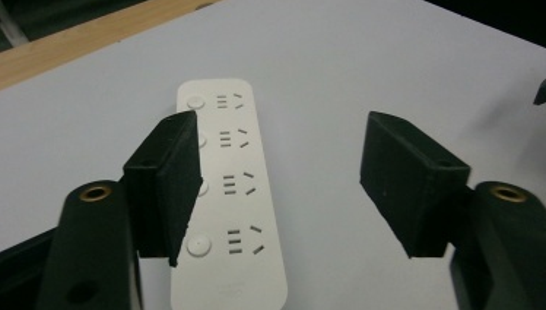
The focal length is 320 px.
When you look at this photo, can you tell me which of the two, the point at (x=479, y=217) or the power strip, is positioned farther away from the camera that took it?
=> power strip
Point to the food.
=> Not found
